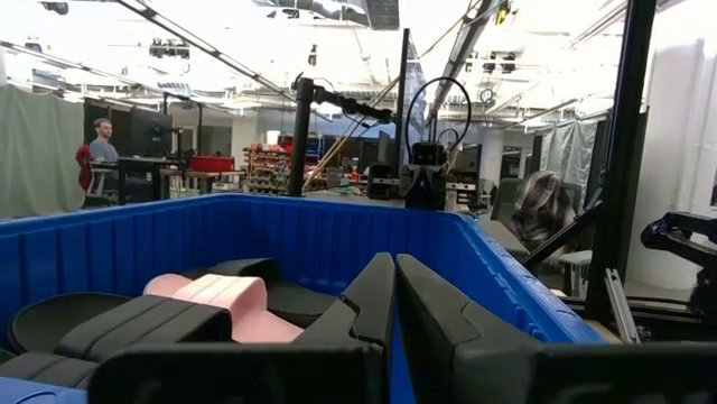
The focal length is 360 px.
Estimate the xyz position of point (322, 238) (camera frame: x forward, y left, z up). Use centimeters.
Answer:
(64.5, 7.0, -5.8)

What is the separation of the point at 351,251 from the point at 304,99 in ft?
2.519

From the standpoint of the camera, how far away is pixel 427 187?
606mm

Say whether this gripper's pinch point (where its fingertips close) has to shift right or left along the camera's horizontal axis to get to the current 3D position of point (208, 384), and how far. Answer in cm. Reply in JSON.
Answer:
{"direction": "left", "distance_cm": 2.5}

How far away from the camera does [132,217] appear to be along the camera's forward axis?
45.3 cm

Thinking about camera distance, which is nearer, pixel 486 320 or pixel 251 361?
pixel 251 361

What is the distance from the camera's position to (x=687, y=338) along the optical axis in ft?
2.296

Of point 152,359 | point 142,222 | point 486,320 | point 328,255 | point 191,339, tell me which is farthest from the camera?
point 328,255

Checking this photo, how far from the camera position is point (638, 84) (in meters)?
0.658

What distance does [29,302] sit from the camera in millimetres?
318

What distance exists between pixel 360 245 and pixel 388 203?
0.288ft

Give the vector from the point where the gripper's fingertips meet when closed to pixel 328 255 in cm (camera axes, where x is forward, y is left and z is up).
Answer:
(53.5, 6.8, -6.8)

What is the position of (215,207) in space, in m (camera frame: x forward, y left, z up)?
(0.638, 0.257, -0.002)

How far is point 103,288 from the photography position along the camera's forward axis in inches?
15.66

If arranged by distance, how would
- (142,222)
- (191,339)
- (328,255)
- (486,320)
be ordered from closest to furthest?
(486,320)
(191,339)
(142,222)
(328,255)

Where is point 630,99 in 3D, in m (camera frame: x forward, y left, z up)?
(0.664, -0.497, 0.197)

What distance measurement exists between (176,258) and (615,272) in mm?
787

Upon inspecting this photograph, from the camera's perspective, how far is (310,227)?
2.123ft

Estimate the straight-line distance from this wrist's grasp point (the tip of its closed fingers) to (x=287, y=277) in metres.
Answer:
0.577

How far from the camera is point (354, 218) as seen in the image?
2.079ft

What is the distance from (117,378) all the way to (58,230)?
16.43 inches

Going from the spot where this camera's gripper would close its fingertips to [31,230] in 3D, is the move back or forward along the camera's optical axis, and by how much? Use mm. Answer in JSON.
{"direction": "forward", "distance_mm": 219}

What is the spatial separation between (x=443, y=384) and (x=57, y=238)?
422mm

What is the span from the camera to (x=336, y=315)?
6.6cm

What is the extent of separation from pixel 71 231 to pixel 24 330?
116 millimetres

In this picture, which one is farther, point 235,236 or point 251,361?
point 235,236

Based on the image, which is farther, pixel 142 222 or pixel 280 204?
pixel 280 204
